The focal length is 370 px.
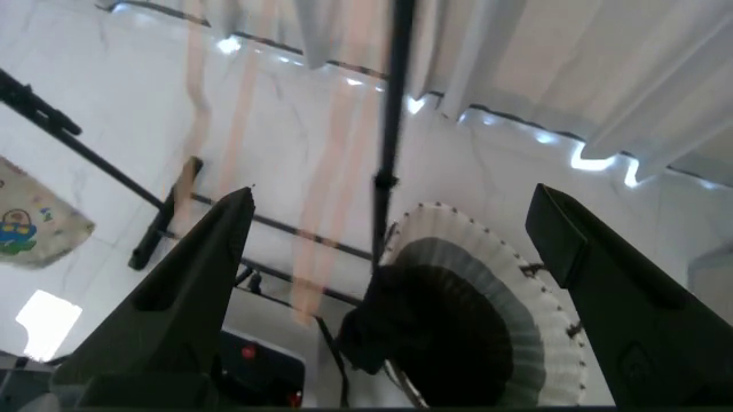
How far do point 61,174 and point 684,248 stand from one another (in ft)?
6.871

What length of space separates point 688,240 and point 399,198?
3.154ft

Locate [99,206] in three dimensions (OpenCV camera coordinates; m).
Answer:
(-0.868, -0.004, 1.217)

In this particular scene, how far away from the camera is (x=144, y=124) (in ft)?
4.374

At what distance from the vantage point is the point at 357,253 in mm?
1153

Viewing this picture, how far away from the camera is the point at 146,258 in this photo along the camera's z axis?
1142mm

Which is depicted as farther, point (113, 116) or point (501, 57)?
point (113, 116)

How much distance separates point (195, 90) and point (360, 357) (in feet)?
3.951

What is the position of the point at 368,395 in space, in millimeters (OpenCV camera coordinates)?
(17, 513, 1011)

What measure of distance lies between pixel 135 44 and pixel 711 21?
1.795m

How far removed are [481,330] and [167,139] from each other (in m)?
1.198

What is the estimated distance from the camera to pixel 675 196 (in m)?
1.227

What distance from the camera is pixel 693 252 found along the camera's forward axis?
1188 millimetres

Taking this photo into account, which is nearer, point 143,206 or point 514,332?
point 514,332

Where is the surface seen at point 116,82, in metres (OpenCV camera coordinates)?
(-0.930, -0.474, 1.393)

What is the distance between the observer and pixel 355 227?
1192mm

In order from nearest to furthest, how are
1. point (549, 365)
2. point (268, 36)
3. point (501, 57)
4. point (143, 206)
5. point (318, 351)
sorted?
point (549, 365), point (318, 351), point (501, 57), point (143, 206), point (268, 36)

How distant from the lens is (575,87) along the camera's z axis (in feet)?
3.583

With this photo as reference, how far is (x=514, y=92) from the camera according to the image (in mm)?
1200

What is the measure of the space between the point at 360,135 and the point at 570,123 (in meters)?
0.709

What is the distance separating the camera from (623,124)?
109.8 cm

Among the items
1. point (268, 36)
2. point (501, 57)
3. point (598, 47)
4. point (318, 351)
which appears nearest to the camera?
point (318, 351)

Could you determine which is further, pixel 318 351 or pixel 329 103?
pixel 329 103
